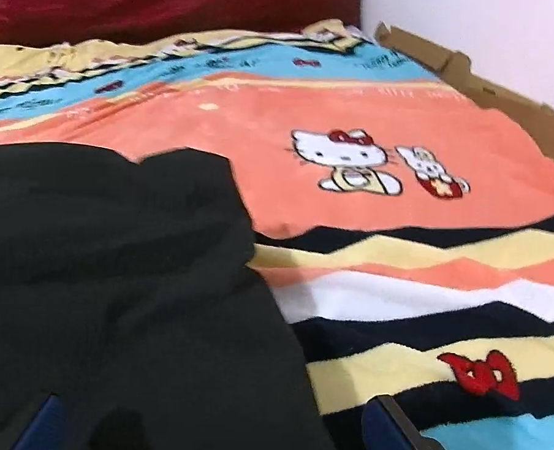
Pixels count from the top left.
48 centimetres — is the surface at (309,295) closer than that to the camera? Yes
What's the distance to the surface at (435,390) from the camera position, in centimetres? Close to 23.7 centimetres.
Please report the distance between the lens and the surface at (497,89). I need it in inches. Around 29.5 inches.
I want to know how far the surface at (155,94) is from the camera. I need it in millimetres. That's 760 millimetres.
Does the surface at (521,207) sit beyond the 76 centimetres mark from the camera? No
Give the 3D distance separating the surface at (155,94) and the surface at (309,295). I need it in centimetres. Looks like 63.2 centimetres.
